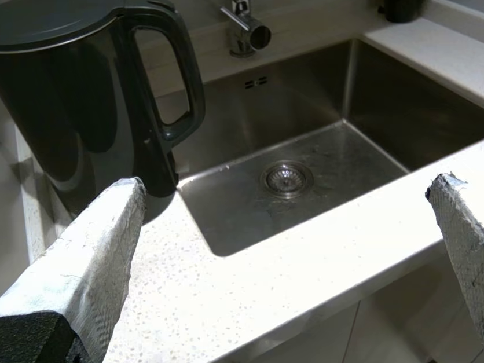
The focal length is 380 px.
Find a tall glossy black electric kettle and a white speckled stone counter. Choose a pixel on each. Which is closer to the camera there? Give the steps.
Tall glossy black electric kettle: at (80, 99), depth ≈ 33.4 cm
White speckled stone counter: at (207, 307), depth ≈ 37.5 cm
Compare the depths: 33.4 < 37.5
Closer: tall glossy black electric kettle
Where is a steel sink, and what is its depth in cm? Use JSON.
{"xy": [288, 168], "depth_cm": 84.5}
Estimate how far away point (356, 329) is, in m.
0.52
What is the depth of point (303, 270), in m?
0.40
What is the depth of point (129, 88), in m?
0.36
